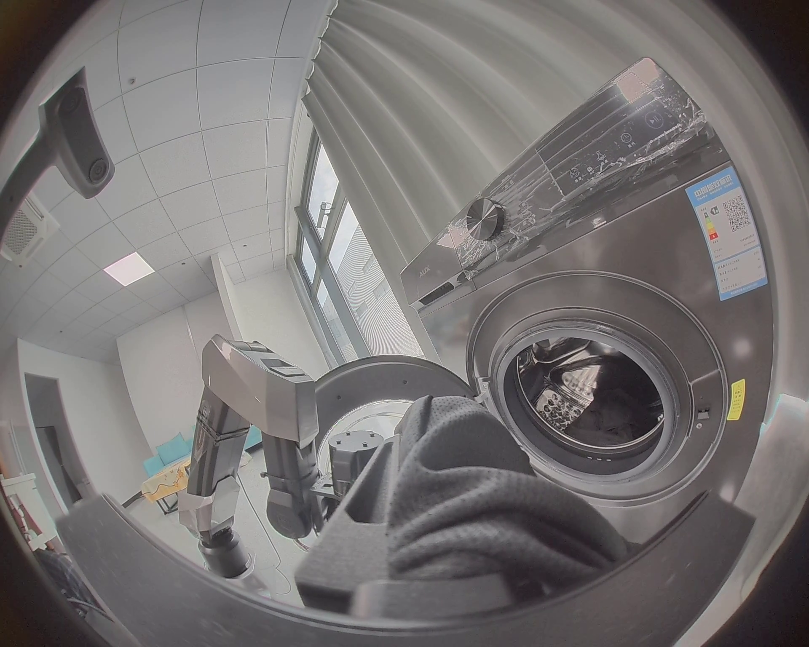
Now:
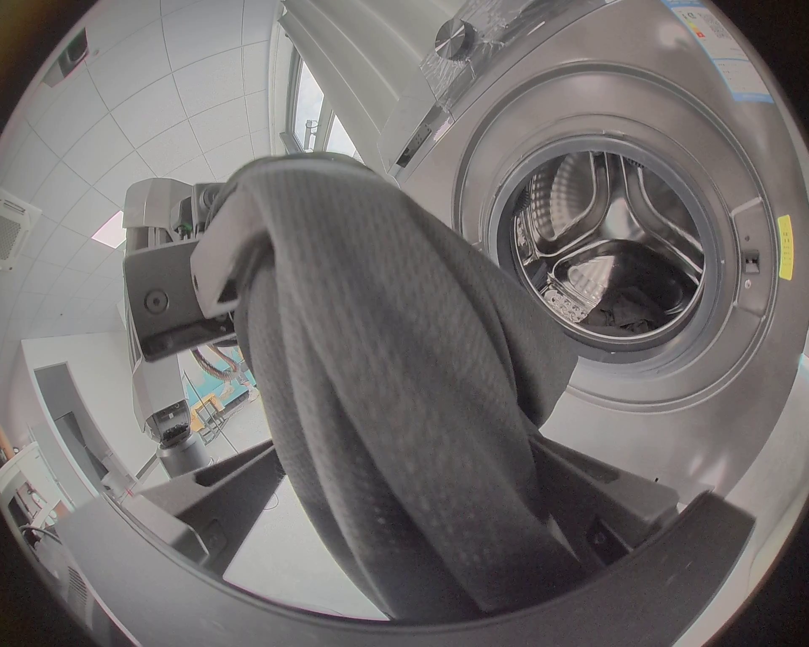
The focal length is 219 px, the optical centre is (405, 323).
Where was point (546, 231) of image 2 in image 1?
[544, 345]
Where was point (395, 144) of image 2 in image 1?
[420, 287]
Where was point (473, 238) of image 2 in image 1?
[483, 372]
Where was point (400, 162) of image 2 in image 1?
[423, 301]
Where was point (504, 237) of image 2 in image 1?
[509, 376]
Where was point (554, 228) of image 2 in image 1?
[550, 341]
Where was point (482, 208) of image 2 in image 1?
[493, 355]
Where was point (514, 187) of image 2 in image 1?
[521, 348]
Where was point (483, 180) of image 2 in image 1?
[496, 335]
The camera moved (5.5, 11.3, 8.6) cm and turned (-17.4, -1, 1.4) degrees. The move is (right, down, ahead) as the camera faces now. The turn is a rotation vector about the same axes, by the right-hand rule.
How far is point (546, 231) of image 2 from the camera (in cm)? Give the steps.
In image 1: (544, 345)
Lens distortion: too large to triangulate
Depth ≈ 49.6 cm
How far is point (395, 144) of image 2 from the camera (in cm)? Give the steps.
In image 1: (420, 287)
Lens distortion: too large to triangulate
Depth ≈ 34.1 cm
